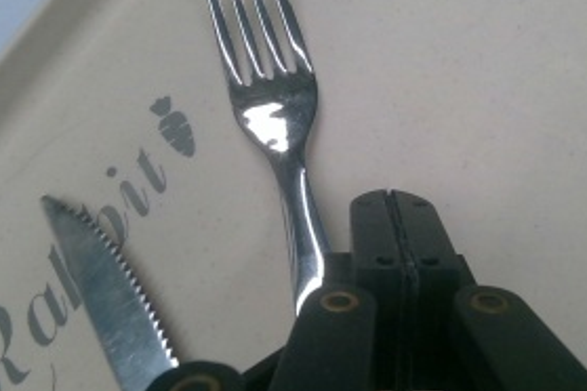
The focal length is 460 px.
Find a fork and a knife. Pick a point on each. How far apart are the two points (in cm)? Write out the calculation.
Fork: pixel (270, 85), depth ≈ 12.9 cm
Knife: pixel (137, 350), depth ≈ 11.7 cm
Offset in the image plane ≈ 7.8 cm
Depth offset = 12.9 - 11.7 = 1.2 cm
Distance = √(offset in the image plane² + depth offset²) = √(7.8² + 1.2²) = 7.9 cm
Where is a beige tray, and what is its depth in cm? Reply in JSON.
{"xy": [552, 93], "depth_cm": 12.3}
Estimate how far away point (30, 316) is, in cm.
12.1
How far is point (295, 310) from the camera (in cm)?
11.5
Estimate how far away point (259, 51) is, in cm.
13.2
